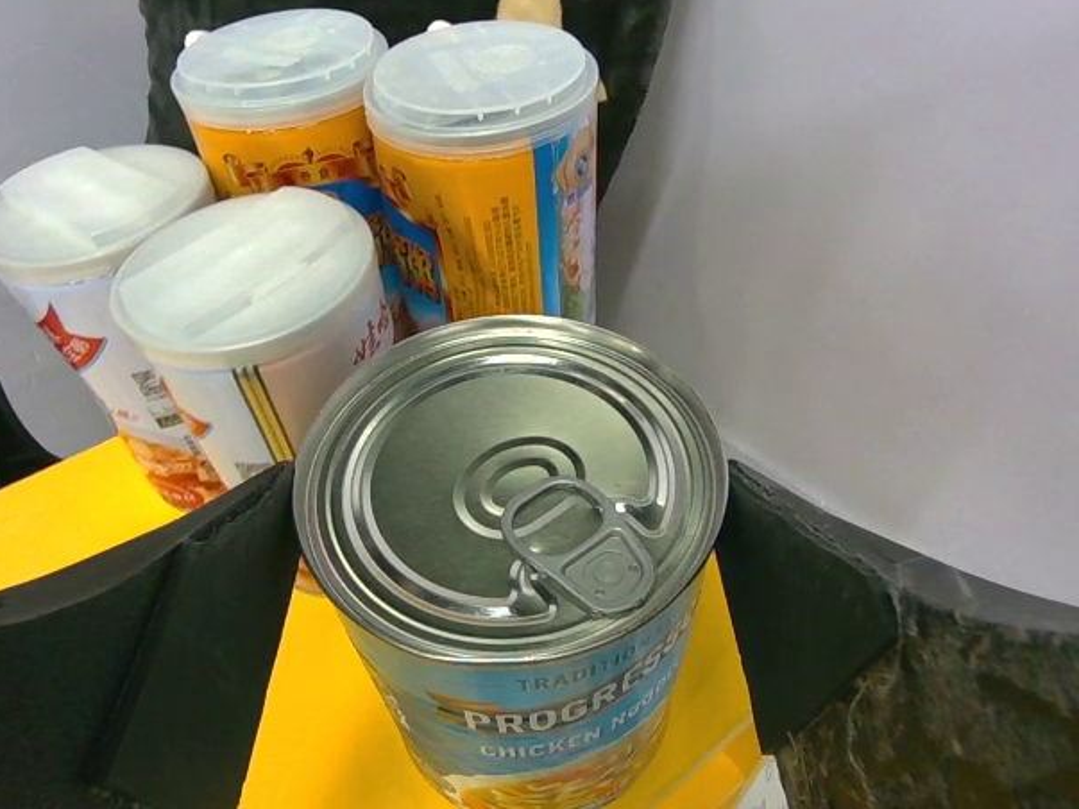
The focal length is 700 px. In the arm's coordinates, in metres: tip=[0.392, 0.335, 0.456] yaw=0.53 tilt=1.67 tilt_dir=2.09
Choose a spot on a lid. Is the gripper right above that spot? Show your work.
Lid: at (560, 509)
Going straight down, the gripper lands at: (509, 475)
Gap right in the image: about 0.010 m
Gap up in the image: about -0.025 m
Image right, in the arm's axes = (cos(yaw), sin(yaw)) = (cos(0.53), sin(0.53)) = (0.863, 0.506)
Image up, in the arm's axes = (-sin(yaw), cos(yaw)) = (-0.506, 0.863)
Move = gap right * image right + gap up * image up = 0.010 * (0.863, 0.506) + (-0.025) * (-0.506, 0.863) = (0.021, -0.017) m
New position = tip + move = (0.392, 0.335) + (0.021, -0.017) = (0.413, 0.318) m
Length of the move = sqrt(0.021^2 + (-0.017)^2) = 0.027 m
Lined up (within 0.02 m)? 0.027 >= 0.02, so no
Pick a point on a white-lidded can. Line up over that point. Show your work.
White-lidded can: at (63, 222)
Going straight down, the gripper lands at: (509, 475)
Gap right in the image: about -0.125 m
Gap up in the image: about 0.078 m
Image right, in the arm's axes = (cos(yaw), sin(yaw)) = (cos(0.53), sin(0.53)) = (0.863, 0.506)
Image up, in the arm's axes = (-sin(yaw), cos(yaw)) = (-0.506, 0.863)
Move = gap right * image right + gap up * image up = -0.125 * (0.863, 0.506) + 0.078 * (-0.506, 0.863) = (-0.147, 0.004) m
New position = tip + move = (0.392, 0.335) + (-0.147, 0.004) = (0.245, 0.339) m
Length of the move = sqrt((-0.147)^2 + 0.004^2) = 0.147 m
Lined up before the move (within 0.02 m)? 0.147 >= 0.02, so no
